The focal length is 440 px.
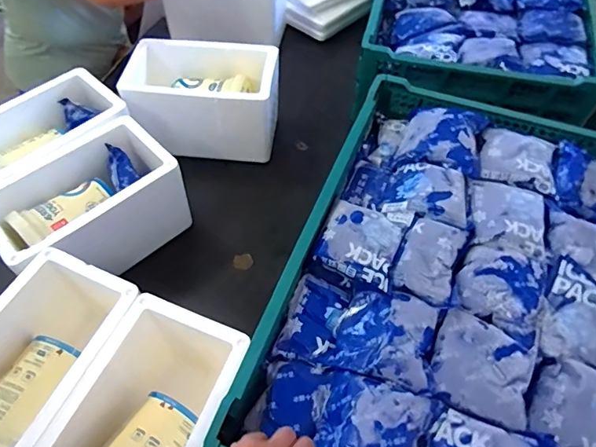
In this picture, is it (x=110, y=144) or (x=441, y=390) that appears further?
(x=110, y=144)

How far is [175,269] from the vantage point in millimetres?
716

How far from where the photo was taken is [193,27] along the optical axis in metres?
1.03

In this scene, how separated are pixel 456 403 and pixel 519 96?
53.9 centimetres

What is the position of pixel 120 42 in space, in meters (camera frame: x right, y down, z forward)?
(-0.431, -0.439, 1.053)

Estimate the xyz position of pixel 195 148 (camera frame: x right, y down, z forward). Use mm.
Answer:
(-191, -138, 813)

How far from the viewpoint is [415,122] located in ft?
2.25

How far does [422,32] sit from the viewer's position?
85.1cm

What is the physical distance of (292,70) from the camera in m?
1.02

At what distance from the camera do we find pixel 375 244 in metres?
0.55

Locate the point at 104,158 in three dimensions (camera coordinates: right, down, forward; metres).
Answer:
(-0.300, -0.101, 0.668)

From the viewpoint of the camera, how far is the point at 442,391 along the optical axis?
0.46 m

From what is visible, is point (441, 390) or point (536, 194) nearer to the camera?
point (441, 390)

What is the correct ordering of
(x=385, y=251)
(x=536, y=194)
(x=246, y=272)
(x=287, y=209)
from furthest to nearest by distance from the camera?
(x=287, y=209)
(x=246, y=272)
(x=536, y=194)
(x=385, y=251)

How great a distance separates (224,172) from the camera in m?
0.83

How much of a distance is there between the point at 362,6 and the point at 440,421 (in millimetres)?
922

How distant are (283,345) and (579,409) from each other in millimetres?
309

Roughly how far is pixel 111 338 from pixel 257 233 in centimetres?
32.9

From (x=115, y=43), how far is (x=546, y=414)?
43.44 inches

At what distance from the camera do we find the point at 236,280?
0.70 m

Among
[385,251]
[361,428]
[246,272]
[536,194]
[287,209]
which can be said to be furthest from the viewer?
[287,209]

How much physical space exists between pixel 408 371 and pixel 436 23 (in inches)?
26.20

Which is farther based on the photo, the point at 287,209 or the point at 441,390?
the point at 287,209
